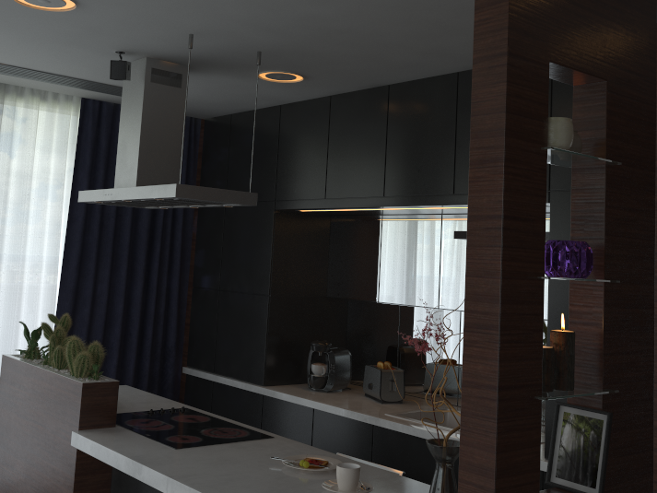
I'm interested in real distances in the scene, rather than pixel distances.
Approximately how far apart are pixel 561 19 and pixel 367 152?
2.49 m

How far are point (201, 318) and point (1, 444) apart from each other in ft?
5.68

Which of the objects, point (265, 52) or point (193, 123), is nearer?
point (265, 52)

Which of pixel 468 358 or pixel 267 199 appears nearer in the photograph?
pixel 468 358

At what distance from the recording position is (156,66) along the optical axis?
4148mm

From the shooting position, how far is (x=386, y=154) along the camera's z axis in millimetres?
4448

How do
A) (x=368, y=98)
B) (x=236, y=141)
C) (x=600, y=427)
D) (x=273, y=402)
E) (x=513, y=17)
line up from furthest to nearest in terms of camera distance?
(x=236, y=141)
(x=273, y=402)
(x=368, y=98)
(x=600, y=427)
(x=513, y=17)

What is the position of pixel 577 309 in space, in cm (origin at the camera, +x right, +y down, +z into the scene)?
(69, 17, 231)

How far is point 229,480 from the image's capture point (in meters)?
2.99

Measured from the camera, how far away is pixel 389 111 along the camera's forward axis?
14.6 feet

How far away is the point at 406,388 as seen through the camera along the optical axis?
5174 mm

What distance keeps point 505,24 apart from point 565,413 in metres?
1.09

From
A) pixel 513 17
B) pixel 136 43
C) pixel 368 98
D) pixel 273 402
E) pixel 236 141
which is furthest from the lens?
pixel 236 141

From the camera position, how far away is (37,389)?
4035mm

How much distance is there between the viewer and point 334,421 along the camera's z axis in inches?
184

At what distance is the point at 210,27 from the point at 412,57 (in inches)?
38.9

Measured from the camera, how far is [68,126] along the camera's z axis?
533 cm

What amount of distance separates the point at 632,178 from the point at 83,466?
8.62 ft

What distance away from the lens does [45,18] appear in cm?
351

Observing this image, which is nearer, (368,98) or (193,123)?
(368,98)

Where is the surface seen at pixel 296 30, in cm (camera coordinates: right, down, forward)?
(-14, -95, 350)

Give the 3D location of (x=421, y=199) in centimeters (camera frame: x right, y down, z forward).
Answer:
(48, -25, 424)

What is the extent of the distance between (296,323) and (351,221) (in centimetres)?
75
